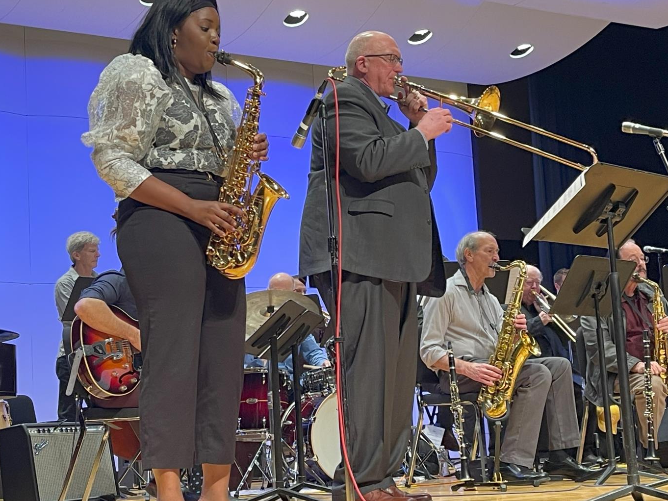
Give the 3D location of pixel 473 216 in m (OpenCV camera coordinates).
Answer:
(1.45, -0.35, 10.03)

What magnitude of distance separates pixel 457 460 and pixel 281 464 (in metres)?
2.77

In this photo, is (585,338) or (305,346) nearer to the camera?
(585,338)

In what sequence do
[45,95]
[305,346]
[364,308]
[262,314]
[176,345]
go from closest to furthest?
1. [176,345]
2. [364,308]
3. [262,314]
4. [305,346]
5. [45,95]

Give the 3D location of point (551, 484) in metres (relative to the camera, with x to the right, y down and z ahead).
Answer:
(1.10, 1.19, 4.85)

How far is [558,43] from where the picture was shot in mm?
9017

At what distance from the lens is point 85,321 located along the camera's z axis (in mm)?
4309

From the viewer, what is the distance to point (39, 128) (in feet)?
27.3

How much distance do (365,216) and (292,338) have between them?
4.83 feet

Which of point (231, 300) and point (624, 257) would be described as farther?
point (624, 257)

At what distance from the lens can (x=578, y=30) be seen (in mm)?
8900

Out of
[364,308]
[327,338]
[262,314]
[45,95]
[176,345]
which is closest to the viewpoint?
[176,345]

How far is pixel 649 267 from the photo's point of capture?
33.7 ft

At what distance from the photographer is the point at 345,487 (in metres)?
2.62

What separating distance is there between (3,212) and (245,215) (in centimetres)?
578

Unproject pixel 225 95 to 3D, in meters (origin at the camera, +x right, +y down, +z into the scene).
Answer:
(-0.34, -0.48, 3.00)

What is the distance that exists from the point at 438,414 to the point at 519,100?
4192 millimetres

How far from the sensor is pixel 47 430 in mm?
4823

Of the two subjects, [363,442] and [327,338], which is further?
[327,338]

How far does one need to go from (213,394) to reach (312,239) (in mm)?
757

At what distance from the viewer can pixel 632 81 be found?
10.4m

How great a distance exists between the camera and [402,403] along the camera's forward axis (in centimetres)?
326

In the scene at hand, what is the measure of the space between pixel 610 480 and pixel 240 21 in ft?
16.1
